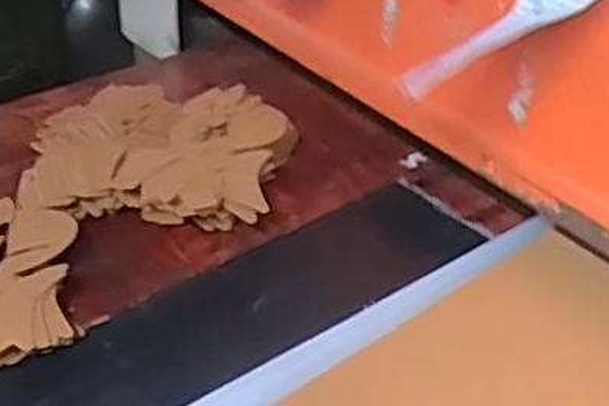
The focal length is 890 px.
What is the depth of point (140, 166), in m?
0.903
